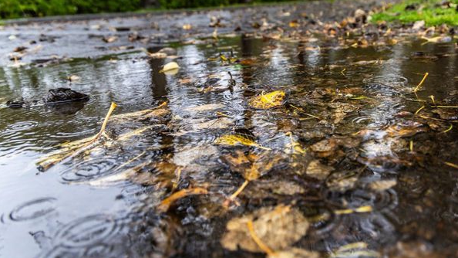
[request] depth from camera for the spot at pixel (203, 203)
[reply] about 38.9cm
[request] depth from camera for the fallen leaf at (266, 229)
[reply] about 35.6cm
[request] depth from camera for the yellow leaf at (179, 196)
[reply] about 39.8cm
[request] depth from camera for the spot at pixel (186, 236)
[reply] about 35.4cm
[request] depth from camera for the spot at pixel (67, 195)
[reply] about 40.8cm
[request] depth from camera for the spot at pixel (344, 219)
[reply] about 35.8cm
